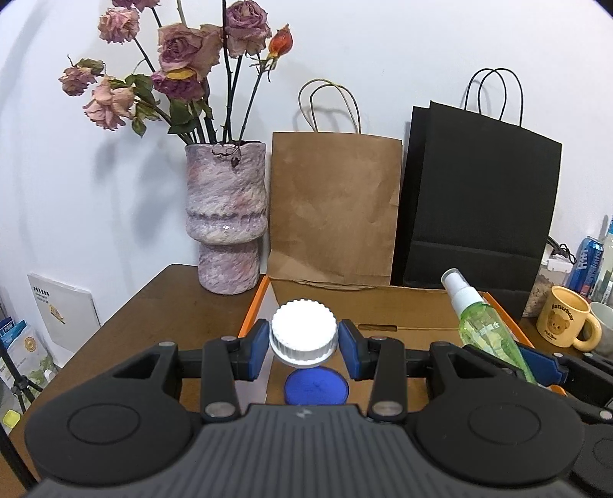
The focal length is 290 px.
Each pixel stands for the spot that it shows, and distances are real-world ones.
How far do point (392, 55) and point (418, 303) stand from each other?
1.345 feet

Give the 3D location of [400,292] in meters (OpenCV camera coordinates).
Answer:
(0.132, 0.051, 0.380)

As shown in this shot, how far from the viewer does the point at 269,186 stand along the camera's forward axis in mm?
473

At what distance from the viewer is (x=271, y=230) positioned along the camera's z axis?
480mm

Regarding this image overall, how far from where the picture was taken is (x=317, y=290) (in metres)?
0.386

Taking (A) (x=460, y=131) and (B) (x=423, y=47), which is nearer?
(A) (x=460, y=131)

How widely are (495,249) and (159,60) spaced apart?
0.527 meters

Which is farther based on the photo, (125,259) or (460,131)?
(125,259)

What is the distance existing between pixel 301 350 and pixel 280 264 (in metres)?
0.349

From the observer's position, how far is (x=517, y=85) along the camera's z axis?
35.8 centimetres

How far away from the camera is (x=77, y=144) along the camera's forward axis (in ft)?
1.640

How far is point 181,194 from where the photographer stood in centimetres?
52.5

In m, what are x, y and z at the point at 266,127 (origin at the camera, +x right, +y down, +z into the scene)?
(-0.068, -0.222, 0.459)

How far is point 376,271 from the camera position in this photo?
0.449m

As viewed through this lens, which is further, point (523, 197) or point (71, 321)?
point (71, 321)

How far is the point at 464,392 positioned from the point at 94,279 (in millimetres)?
866

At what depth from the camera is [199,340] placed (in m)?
0.351
